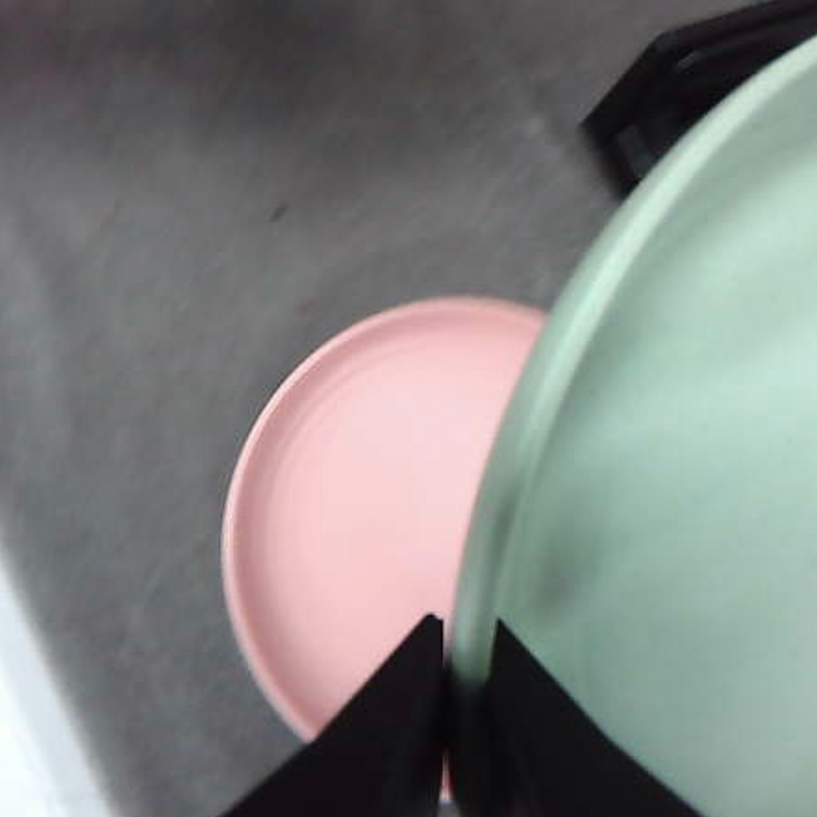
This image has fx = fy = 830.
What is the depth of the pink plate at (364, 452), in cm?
34.1
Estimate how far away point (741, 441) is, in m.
0.163
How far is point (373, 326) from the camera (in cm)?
35.5
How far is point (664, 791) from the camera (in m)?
0.076
